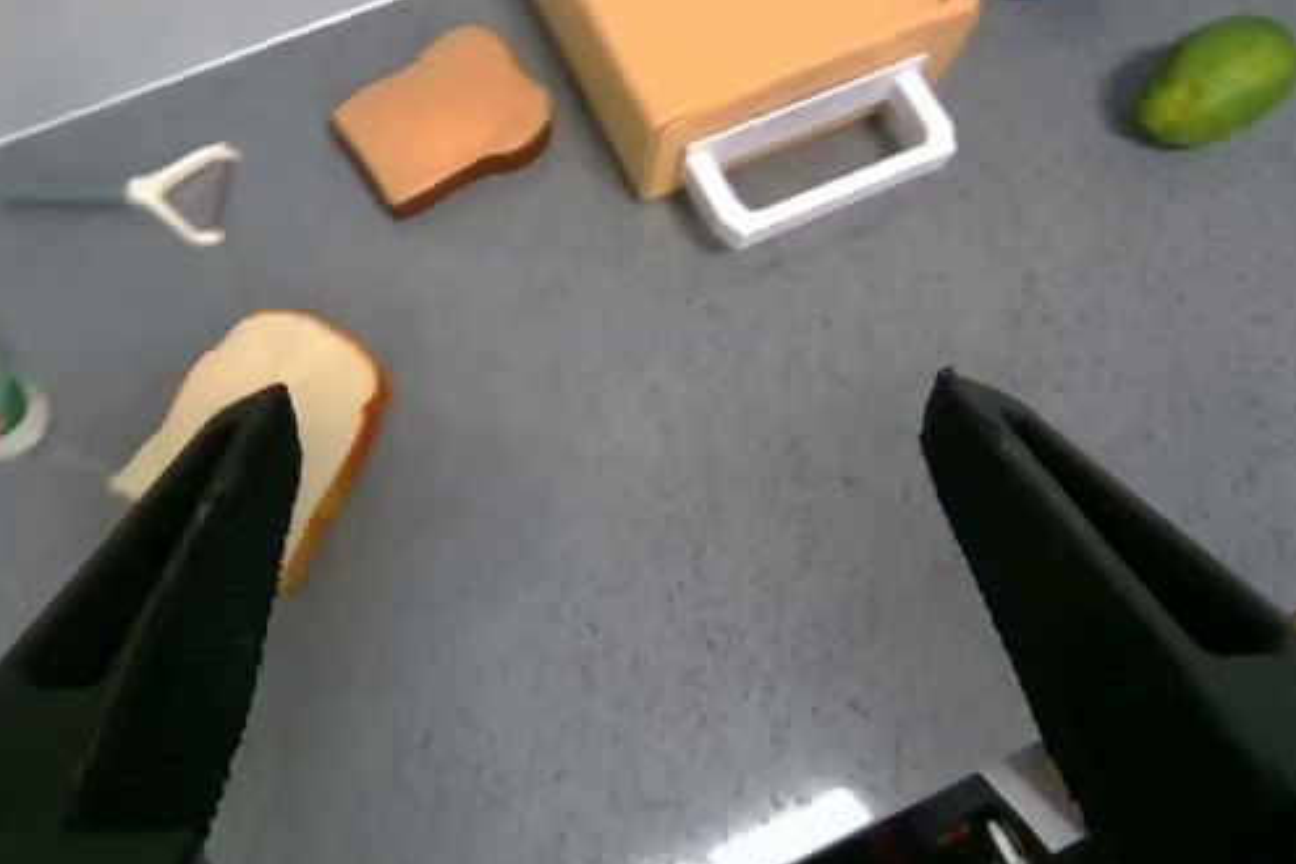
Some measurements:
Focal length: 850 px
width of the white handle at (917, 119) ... 6.5 cm
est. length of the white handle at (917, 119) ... 15.2 cm
